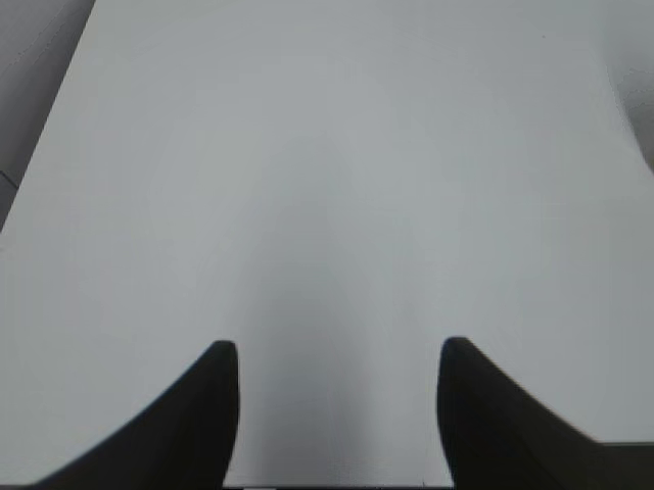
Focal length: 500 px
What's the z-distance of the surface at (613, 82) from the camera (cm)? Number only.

46.0

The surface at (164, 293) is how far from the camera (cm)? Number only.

38.3

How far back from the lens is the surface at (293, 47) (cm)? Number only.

52.6

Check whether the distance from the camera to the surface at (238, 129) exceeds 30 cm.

yes

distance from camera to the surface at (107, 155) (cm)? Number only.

46.5

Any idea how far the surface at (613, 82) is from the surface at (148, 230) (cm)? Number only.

43.1

